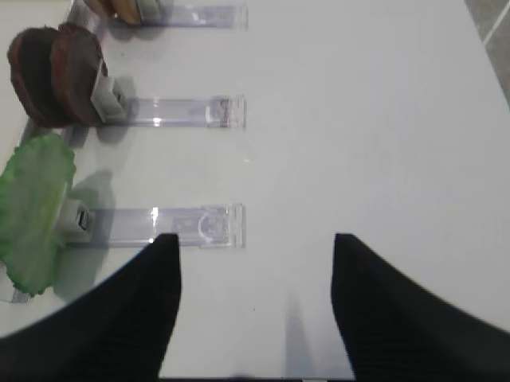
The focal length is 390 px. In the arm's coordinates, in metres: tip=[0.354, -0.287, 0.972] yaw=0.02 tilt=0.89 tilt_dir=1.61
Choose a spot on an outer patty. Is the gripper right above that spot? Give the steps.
Outer patty: at (29, 52)
Going straight down, the gripper lands at: (258, 338)
Gap right in the picture ≈ -0.188 m
Gap up in the picture ≈ 0.208 m
Picture right, in the arm's axes = (cos(yaw), sin(yaw)) = (cos(0.02), sin(0.02)) = (1.000, 0.020)
Picture up, in the arm's axes = (-sin(yaw), cos(yaw)) = (-0.020, 1.000)
Move = gap right × picture right + gap up × picture up = -0.188 × (1.000, 0.020) + 0.208 × (-0.020, 1.000) = (-0.192, 0.204) m
Goal = tip + move = (0.354, -0.287) + (-0.192, 0.204) = (0.162, -0.083) m
Distance to move = √((-0.192)² + 0.204²) = 0.280 m
Lined up (within 0.02 m)? 0.280 ≥ 0.02, so no
